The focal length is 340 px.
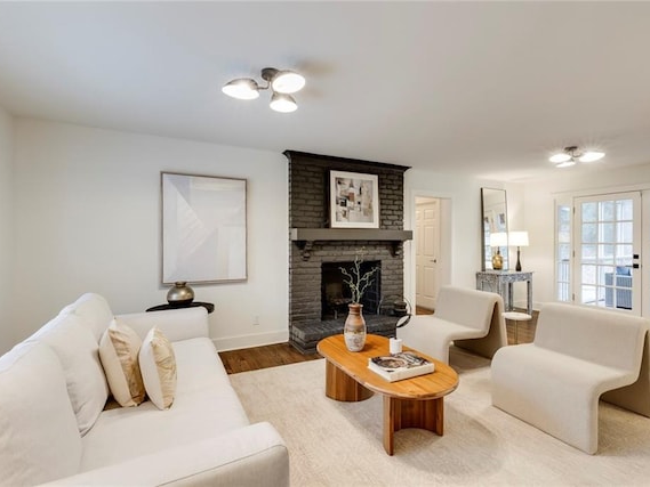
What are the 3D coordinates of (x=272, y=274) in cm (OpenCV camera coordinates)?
(-61, 36, 406)

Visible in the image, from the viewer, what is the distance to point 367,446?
6.48 feet

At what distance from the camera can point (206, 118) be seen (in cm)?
296

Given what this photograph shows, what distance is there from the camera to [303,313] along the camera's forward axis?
13.5 feet

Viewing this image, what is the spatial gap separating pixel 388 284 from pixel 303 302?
4.20 feet

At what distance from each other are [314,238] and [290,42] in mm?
2404

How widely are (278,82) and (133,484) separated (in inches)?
76.4

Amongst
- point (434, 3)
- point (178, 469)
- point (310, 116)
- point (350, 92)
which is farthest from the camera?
point (310, 116)

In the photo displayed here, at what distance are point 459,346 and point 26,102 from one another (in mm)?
4392

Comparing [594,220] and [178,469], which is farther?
[594,220]

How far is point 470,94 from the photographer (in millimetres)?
2362

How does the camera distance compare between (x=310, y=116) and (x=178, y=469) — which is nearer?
(x=178, y=469)

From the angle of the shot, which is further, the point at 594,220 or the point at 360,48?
the point at 594,220

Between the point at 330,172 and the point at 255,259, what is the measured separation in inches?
54.5

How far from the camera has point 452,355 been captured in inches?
135

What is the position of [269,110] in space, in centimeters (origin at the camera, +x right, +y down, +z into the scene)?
(-44, -107, 277)

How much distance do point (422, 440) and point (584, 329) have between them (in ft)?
4.43

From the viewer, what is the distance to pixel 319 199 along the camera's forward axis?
4204 mm

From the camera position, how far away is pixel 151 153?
3.48m

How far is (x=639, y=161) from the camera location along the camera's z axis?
4212mm

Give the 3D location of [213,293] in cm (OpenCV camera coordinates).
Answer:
(-120, 54, 375)

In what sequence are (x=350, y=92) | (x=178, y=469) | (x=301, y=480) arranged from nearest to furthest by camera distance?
(x=178, y=469), (x=301, y=480), (x=350, y=92)

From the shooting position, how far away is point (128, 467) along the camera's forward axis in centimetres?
97
